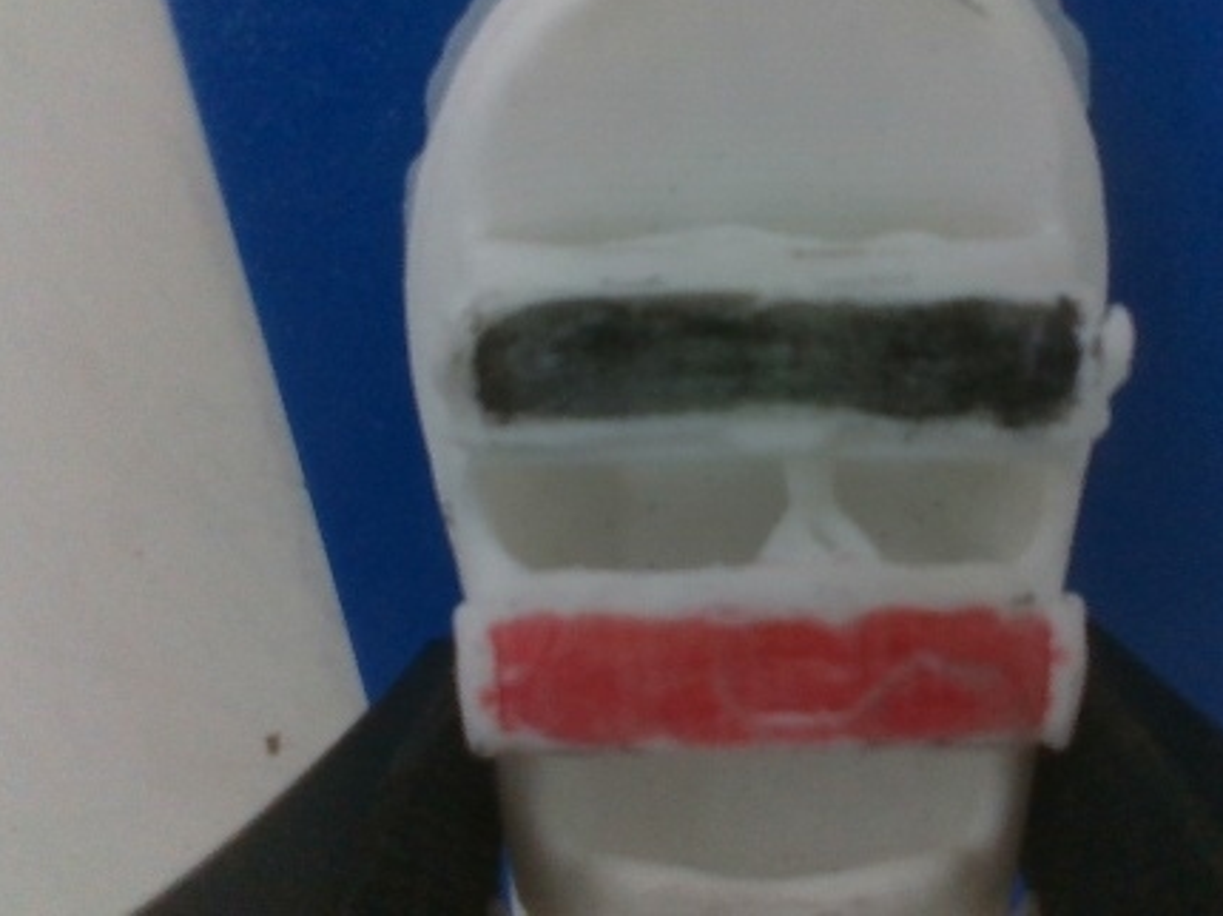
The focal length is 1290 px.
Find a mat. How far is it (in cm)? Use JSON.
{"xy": [325, 206], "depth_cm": 11.8}
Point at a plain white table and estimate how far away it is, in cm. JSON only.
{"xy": [9, 405], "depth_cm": 12.4}
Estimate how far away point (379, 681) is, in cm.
14.4
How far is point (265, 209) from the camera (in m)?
0.118
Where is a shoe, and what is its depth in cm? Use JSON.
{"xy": [766, 320], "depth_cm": 8.7}
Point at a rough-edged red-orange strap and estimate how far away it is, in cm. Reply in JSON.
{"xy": [766, 675], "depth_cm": 8.7}
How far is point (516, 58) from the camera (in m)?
0.088
